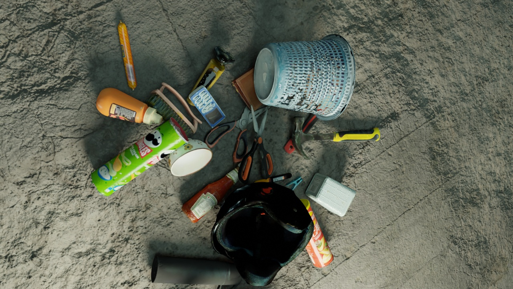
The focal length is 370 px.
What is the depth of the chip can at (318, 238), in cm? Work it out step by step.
Edges: (300, 199), (329, 264)
Actual span across the view: about 21.8 cm
Apparent span = sqrt((329 - 300)^2 + (264 - 199)^2) = 71 px
Depth = focal length * actual span / apparent span = 370 * 21.8 / 71 = 113.6 cm
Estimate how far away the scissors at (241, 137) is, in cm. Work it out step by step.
Edges: (204, 142), (269, 107)
Actual span across the view: about 20.3 cm
Apparent span = sqrt((269 - 204)^2 + (142 - 107)^2) = 74 px
Depth = focal length * actual span / apparent span = 370 * 20.3 / 74 = 101.5 cm
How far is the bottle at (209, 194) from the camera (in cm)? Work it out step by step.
Edges: (184, 212), (238, 167)
Actual span across the view: about 19.0 cm
Apparent span = sqrt((238 - 184)^2 + (212 - 167)^2) = 70 px
Depth = focal length * actual span / apparent span = 370 * 19.0 / 70 = 100.4 cm
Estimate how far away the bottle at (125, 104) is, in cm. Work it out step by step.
Edges: (99, 92), (160, 123)
Actual span across the view: about 15.9 cm
Apparent span = sqrt((160 - 99)^2 + (123 - 92)^2) = 68 px
Depth = focal length * actual span / apparent span = 370 * 15.9 / 68 = 86.5 cm
